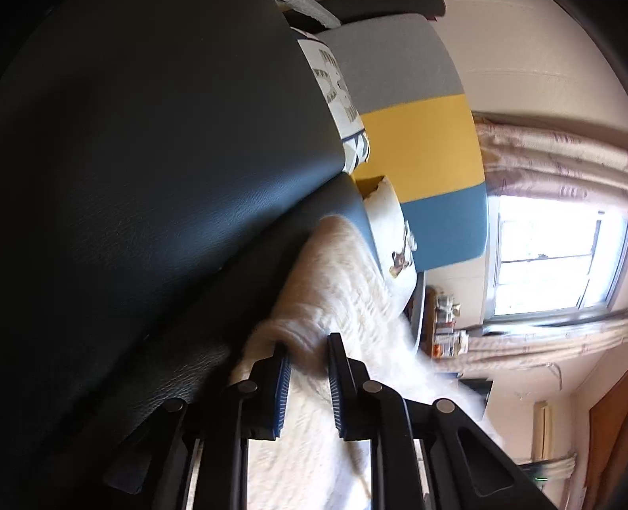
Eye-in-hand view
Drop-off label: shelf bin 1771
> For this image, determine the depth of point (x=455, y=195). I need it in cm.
91
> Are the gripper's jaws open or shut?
The gripper's jaws are open.
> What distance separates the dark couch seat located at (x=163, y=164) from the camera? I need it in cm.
10
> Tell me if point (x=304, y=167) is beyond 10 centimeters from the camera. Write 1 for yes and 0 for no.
1
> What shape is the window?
roughly rectangular
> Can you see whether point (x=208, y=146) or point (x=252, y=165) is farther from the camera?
point (x=252, y=165)
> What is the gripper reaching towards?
a fluffy cream blanket
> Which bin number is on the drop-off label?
bin 1771
